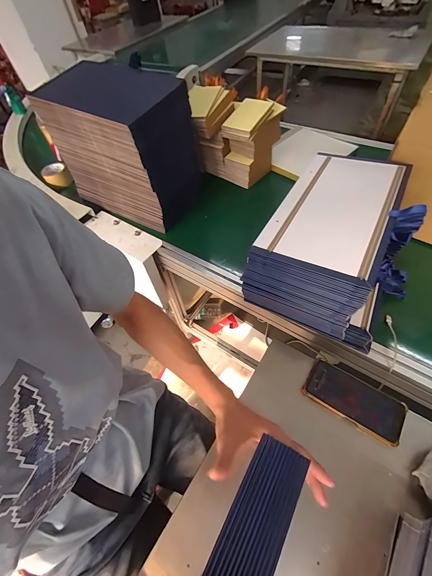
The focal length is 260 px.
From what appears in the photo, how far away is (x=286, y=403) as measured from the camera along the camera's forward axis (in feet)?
1.653

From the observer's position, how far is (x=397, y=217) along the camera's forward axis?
0.476 metres

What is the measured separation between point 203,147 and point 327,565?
1061 mm

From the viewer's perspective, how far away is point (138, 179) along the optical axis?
27.02 inches

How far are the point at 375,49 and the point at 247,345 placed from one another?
2.041m

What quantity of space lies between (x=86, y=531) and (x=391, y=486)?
47.3 cm

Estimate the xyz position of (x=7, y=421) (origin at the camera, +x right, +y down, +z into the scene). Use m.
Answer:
(-0.175, 0.112, 0.219)

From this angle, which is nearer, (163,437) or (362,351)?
(163,437)

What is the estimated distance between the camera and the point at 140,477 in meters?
0.449

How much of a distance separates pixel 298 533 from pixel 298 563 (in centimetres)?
3.3

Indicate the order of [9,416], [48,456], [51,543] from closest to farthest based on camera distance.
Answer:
[9,416] → [48,456] → [51,543]

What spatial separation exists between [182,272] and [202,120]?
0.439m

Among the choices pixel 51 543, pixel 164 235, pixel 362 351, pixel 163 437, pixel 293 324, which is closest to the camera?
pixel 51 543

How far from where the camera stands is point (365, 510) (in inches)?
15.97

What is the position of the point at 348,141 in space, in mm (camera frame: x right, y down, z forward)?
(518, -573, 1022)

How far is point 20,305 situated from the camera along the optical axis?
228mm

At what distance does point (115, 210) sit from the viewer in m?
0.874

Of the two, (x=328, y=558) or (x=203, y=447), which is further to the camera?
(x=203, y=447)

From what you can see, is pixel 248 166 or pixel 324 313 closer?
pixel 324 313

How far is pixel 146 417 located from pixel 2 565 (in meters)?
0.252

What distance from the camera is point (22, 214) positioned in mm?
234

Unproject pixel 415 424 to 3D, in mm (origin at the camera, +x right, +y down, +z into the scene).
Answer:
(348, 239, 457)

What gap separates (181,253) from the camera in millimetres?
762
